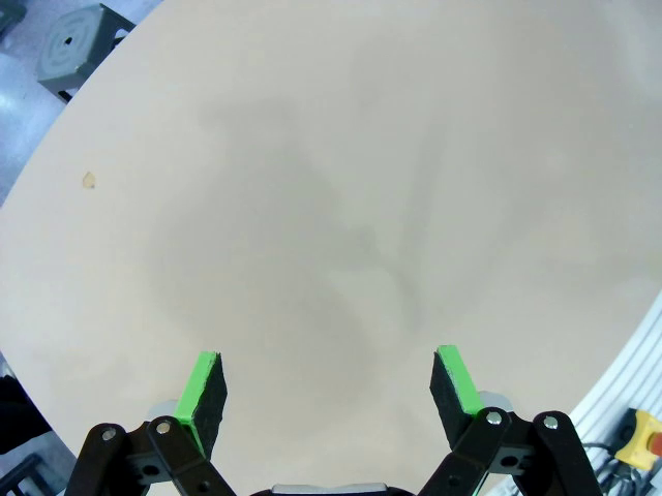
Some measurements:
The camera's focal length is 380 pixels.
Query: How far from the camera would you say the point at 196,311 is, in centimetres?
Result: 30.7 cm
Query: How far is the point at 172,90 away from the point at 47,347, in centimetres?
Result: 30.2 cm
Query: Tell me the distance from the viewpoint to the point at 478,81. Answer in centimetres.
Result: 29.5 cm
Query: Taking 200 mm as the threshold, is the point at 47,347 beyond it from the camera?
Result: yes
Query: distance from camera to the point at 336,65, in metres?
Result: 0.302 m
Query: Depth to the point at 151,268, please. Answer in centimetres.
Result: 31.0 cm
